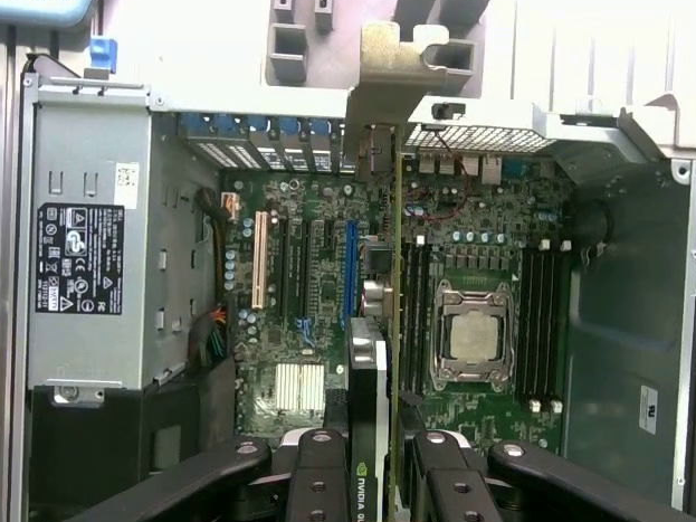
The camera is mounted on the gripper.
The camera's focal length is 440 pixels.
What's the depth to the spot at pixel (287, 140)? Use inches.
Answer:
11.8 in
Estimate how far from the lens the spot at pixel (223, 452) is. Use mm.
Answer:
95 mm
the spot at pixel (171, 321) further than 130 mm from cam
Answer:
yep
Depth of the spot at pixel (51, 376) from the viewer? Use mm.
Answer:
255 mm
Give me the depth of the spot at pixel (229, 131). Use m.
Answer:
0.291 m
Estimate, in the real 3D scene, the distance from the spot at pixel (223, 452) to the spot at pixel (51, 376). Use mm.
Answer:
218 mm
